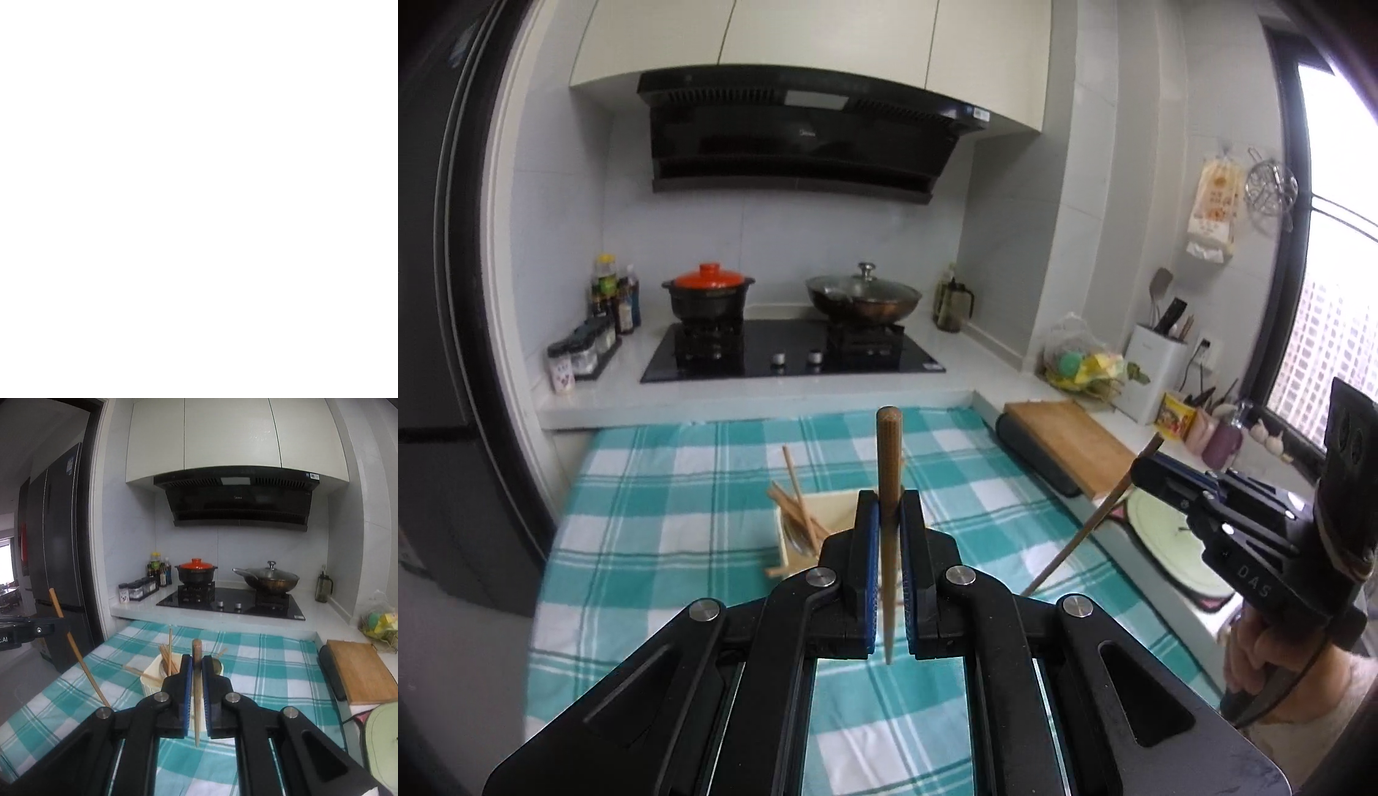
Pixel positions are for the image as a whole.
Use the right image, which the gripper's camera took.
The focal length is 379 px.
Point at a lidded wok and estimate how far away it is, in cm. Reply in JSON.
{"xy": [864, 298], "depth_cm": 89.5}
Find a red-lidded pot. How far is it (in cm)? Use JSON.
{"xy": [707, 295], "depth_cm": 80.3}
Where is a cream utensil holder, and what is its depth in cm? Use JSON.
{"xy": [821, 512], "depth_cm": 42.8}
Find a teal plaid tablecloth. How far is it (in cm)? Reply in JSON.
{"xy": [674, 490], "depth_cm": 54.0}
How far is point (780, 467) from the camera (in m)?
0.641
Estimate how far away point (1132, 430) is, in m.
0.828
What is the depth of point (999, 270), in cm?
110.5
